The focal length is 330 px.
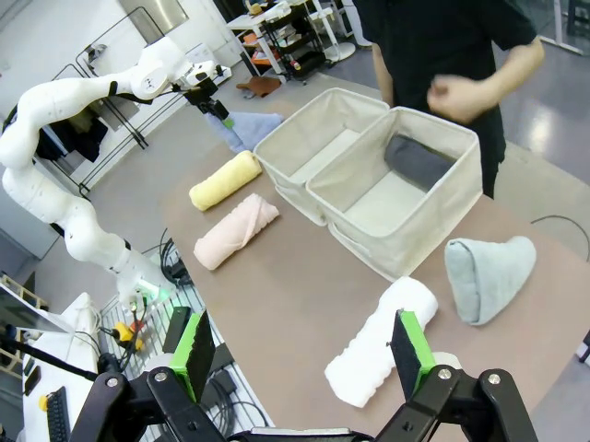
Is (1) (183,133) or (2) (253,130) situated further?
(1) (183,133)

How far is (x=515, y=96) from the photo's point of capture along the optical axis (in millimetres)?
1864

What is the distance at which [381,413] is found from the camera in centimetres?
46.6

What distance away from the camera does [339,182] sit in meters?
0.678

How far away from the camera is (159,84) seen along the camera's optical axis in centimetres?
77.1

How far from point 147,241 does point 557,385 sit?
9.291 feet

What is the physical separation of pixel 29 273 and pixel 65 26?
3.307m

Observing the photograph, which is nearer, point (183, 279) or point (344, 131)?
point (344, 131)

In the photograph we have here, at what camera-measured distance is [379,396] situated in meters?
0.485

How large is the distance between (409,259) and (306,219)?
11.33 inches

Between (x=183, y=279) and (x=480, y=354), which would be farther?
(x=183, y=279)

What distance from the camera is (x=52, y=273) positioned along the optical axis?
325.3 centimetres

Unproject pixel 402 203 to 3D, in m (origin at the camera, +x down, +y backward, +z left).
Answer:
(-0.054, -0.683, -0.226)

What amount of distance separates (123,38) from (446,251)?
4.204 meters

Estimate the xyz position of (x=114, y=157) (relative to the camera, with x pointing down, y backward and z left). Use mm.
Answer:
(-917, -3798, 2313)

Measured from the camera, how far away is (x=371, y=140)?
669 millimetres

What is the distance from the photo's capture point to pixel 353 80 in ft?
9.042

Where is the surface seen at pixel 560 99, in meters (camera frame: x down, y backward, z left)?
(-0.901, -1.668, -1.846)

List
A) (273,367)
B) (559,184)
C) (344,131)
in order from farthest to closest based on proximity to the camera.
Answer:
(559,184) > (344,131) > (273,367)

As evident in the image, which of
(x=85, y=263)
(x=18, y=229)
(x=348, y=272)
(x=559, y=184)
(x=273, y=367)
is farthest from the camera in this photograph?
(x=18, y=229)

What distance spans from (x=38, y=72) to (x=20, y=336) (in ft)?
9.472

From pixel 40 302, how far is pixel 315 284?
3608mm

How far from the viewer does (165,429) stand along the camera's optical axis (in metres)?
0.715
